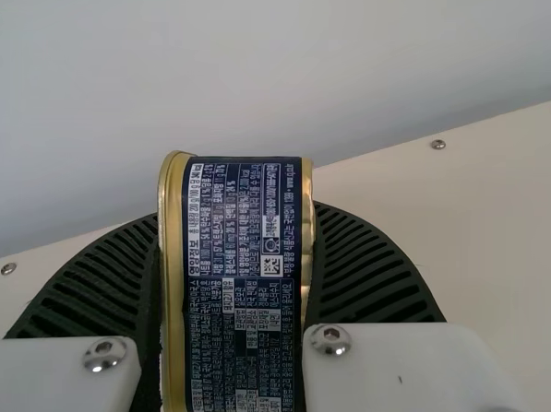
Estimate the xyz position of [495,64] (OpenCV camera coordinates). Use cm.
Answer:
(23.5, -15.1, 38.1)

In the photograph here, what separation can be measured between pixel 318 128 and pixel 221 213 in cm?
30.6

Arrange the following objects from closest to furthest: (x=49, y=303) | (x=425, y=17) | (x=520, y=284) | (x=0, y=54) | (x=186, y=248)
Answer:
(x=49, y=303), (x=186, y=248), (x=520, y=284), (x=0, y=54), (x=425, y=17)

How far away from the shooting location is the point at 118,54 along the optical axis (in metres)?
0.29

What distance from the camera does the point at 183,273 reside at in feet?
0.35

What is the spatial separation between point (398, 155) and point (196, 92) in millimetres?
203

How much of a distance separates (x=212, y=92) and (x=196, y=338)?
275mm

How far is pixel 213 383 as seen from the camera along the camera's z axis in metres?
0.11

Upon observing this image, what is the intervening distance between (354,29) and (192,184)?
0.934 ft

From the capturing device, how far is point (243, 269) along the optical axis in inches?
4.14

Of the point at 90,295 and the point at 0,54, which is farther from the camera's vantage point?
the point at 0,54

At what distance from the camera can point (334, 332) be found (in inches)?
2.68

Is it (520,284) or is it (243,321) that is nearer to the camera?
(243,321)

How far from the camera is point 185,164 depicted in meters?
0.11

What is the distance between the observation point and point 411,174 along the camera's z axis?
0.33 meters

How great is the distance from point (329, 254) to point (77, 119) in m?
0.31

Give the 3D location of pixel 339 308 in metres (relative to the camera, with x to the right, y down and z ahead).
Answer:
(0.014, 0.023, 0.081)

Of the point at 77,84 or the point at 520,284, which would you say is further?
the point at 77,84

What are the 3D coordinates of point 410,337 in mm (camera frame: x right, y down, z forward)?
(25, 24, 67)

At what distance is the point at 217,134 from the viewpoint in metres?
0.37

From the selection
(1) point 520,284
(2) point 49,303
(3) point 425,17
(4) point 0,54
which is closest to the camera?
(2) point 49,303

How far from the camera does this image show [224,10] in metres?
0.29

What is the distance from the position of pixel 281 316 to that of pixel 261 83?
27.9cm
